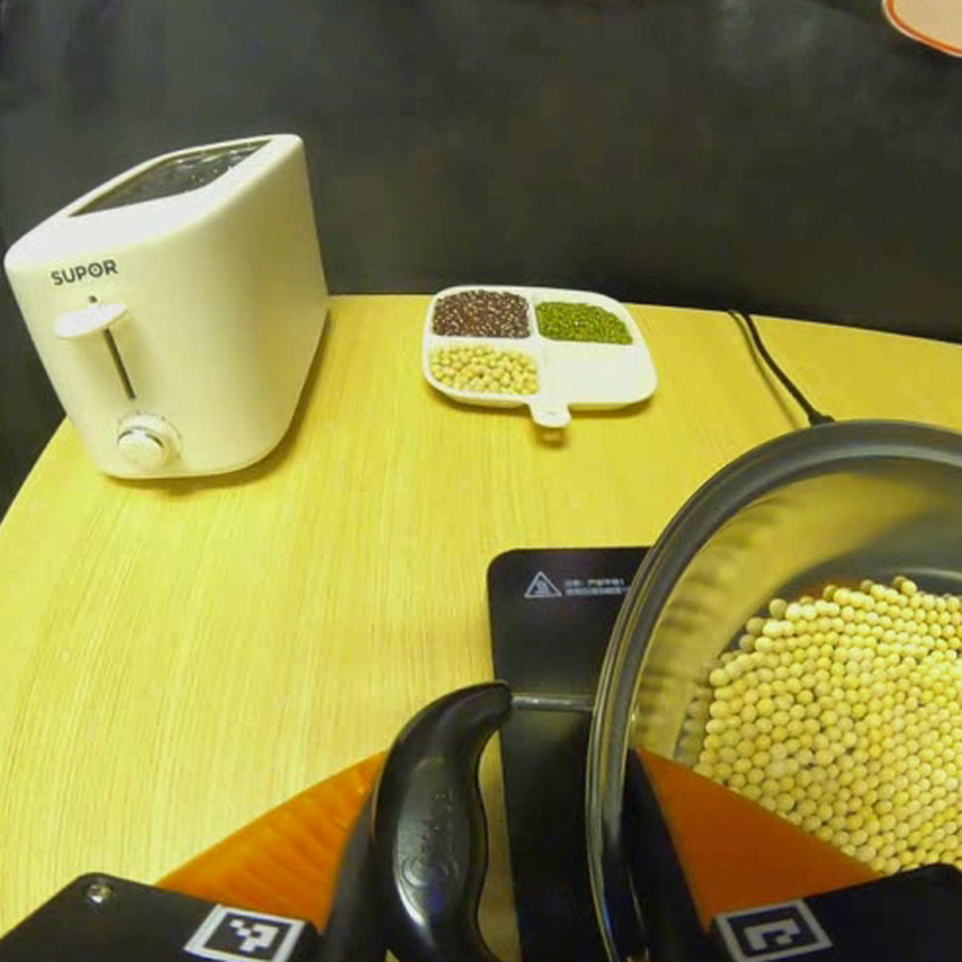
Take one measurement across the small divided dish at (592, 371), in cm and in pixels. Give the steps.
Real span ≈ 16.0 cm
Edges: (421, 349), (653, 363)
Span in the image = √((653 − 421)² + (363 − 349)²) = 232 px
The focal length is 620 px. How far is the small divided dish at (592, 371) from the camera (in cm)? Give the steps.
Depth = focal length × real span ÷ span in the image = 620 × 16.0 ÷ 232 = 42.8 cm
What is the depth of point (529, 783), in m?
0.171
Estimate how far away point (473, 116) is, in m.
0.379
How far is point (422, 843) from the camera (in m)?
0.096
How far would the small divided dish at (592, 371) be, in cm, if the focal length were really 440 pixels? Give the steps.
Depth = focal length × real span ÷ span in the image = 440 × 16.0 ÷ 232 = 30.3 cm
